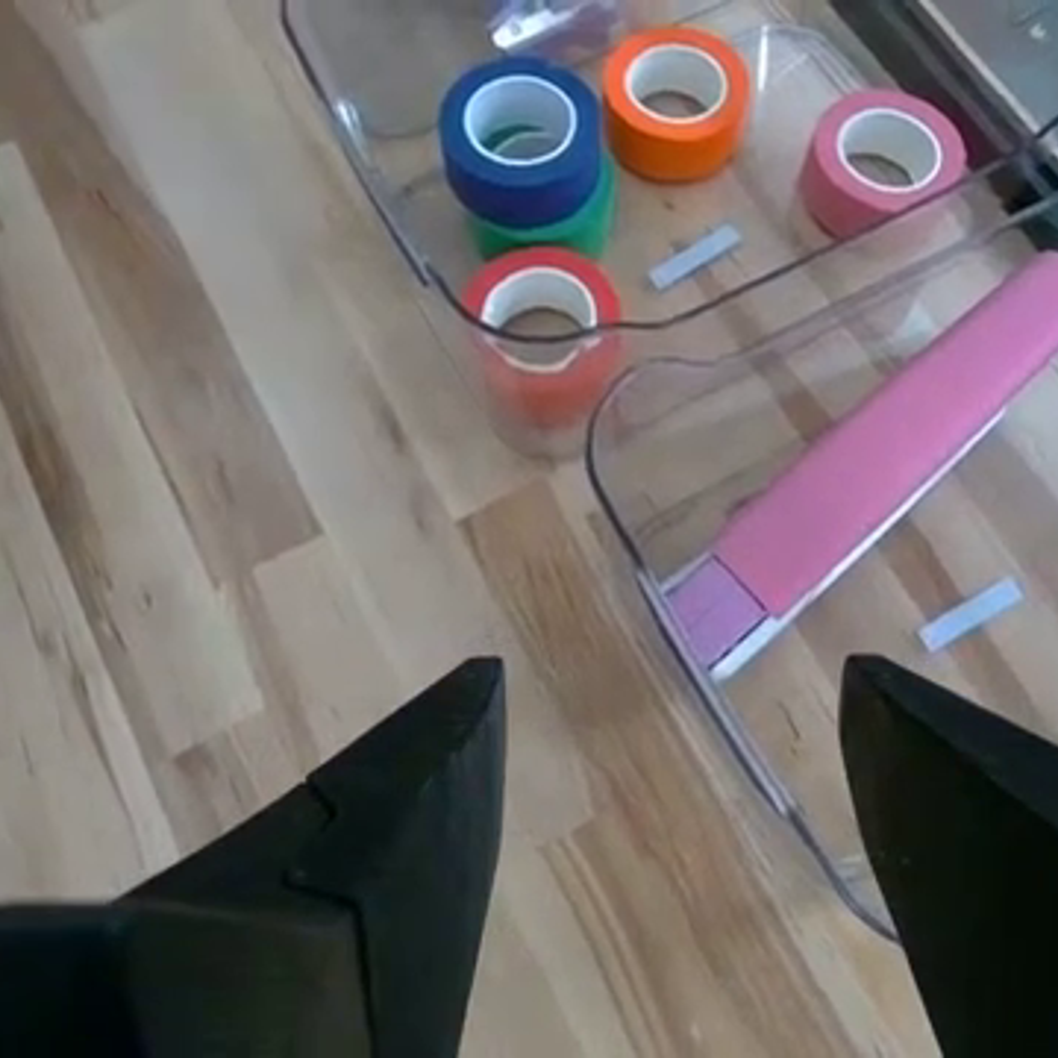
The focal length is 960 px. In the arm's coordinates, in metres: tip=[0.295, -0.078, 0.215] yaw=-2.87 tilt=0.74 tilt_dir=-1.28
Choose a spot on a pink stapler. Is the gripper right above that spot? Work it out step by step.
Pink stapler: at (824, 512)
Going straight down, the gripper lands at: (630, 841)
Gap right in the image ≈ 0.058 m
Gap up in the image ≈ 0.093 m
Image right, in the arm's axes = (cos(yaw), sin(yaw)) = (cos(-2.87), sin(-2.87)) = (-0.963, -0.268)
Image up, in the arm's axes = (-sin(yaw), cos(yaw)) = (0.268, -0.963)
Move = gap right * image right + gap up * image up = 0.058 * (-0.963, -0.268) + 0.093 * (0.268, -0.963) = (-0.031, -0.105) m
New position = tip + move = (0.295, -0.078) + (-0.031, -0.105) = (0.264, -0.183) m
Length of the move = sqrt((-0.031)^2 + (-0.105)^2) = 0.109 m
Lined up (within 0.02 m)? 0.109 >= 0.02, so no
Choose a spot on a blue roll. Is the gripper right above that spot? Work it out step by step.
Blue roll: at (515, 98)
Going straight down, the gripper lands at: (630, 841)
Gap right in the image ≈ -0.043 m
Gap up in the image ≈ 0.266 m
Image right, in the arm's axes = (cos(yaw), sin(yaw)) = (cos(-2.87), sin(-2.87)) = (-0.963, -0.268)
Image up, in the arm's axes = (-sin(yaw), cos(yaw)) = (0.268, -0.963)
Move = gap right * image right + gap up * image up = -0.043 * (-0.963, -0.268) + 0.266 * (0.268, -0.963) = (0.113, -0.245) m
New position = tip + move = (0.295, -0.078) + (0.113, -0.245) = (0.408, -0.323) m
Length of the move = sqrt(0.113^2 + (-0.245)^2) = 0.270 m
Lined up (within 0.02 m)? 0.270 >= 0.02, so no
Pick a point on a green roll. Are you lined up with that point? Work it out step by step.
Green roll: at (583, 233)
Going straight down, the gripper lands at: (630, 841)
Gap right in the image ≈ -0.017 m
Gap up in the image ≈ 0.228 m
Image right, in the arm's axes = (cos(yaw), sin(yaw)) = (cos(-2.87), sin(-2.87)) = (-0.963, -0.268)
Image up, in the arm's axes = (-sin(yaw), cos(yaw)) = (0.268, -0.963)
Move = gap right * image right + gap up * image up = -0.017 * (-0.963, -0.268) + 0.228 * (0.268, -0.963) = (0.077, -0.215) m
New position = tip + move = (0.295, -0.078) + (0.077, -0.215) = (0.372, -0.293) m
Length of the move = sqrt(0.077^2 + (-0.215)^2) = 0.228 m
Lined up (within 0.02 m)? 0.228 >= 0.02, so no
